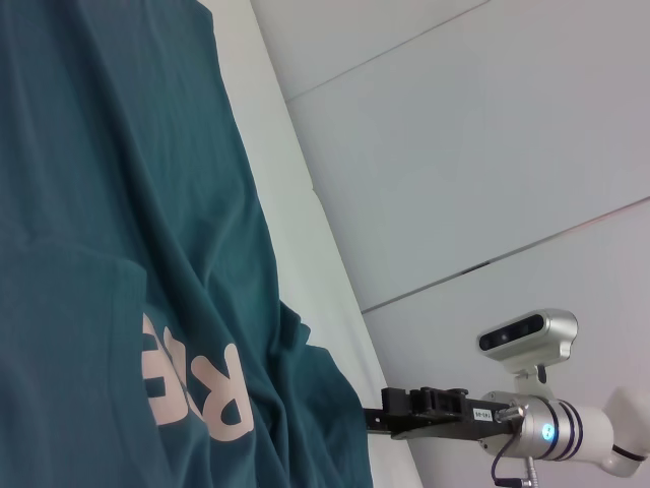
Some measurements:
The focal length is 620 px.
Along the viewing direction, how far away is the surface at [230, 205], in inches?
Roughly 20.5 in from the viewpoint.
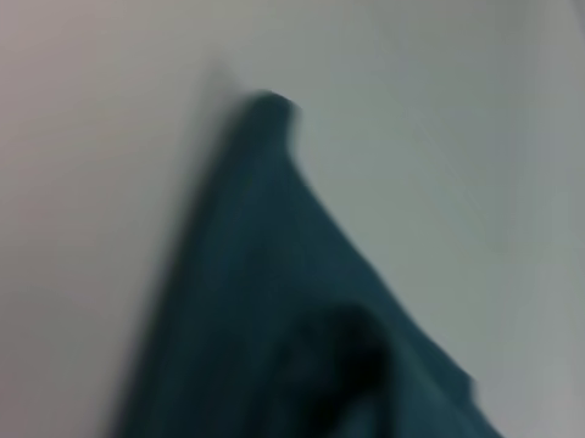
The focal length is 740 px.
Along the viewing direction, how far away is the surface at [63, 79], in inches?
Roughly 7.1 in from the viewpoint.
